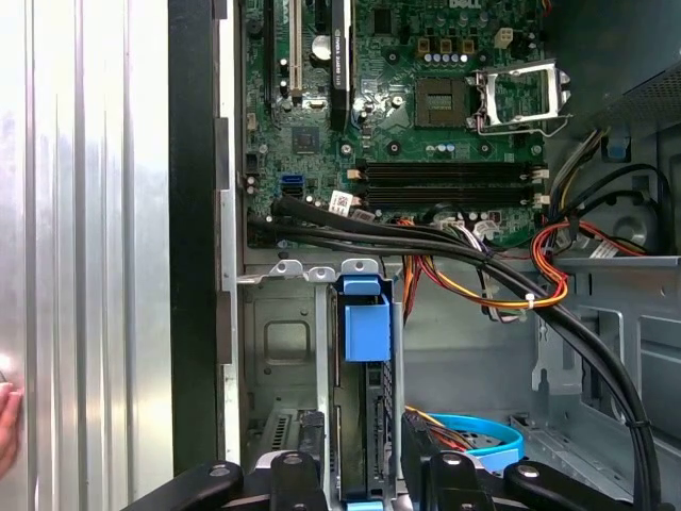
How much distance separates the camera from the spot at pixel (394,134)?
340 millimeters
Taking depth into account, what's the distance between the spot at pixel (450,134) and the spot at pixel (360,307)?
207 millimeters
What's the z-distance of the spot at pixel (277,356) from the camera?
347 millimeters
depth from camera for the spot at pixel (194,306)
177 millimeters
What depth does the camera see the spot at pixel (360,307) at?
197 millimeters
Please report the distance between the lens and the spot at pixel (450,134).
342 millimeters
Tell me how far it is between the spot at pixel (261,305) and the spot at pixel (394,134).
176 millimeters
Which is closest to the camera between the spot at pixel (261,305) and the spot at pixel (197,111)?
the spot at pixel (197,111)
